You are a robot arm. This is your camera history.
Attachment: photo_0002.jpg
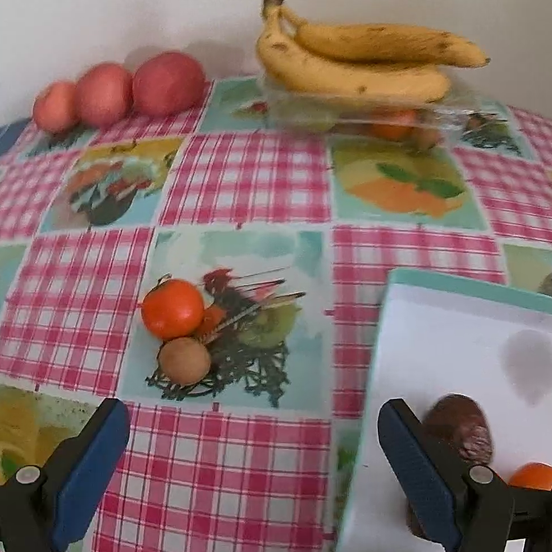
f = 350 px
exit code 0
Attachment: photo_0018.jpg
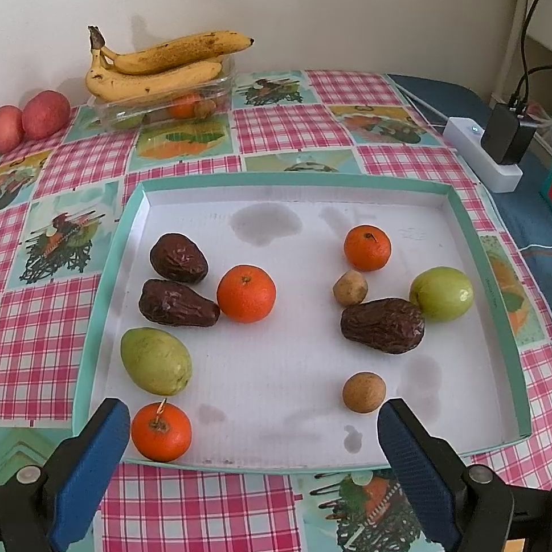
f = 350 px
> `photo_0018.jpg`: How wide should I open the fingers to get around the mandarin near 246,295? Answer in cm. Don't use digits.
Four centimetres.
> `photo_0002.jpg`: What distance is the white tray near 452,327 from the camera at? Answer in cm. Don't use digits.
Nineteen centimetres.
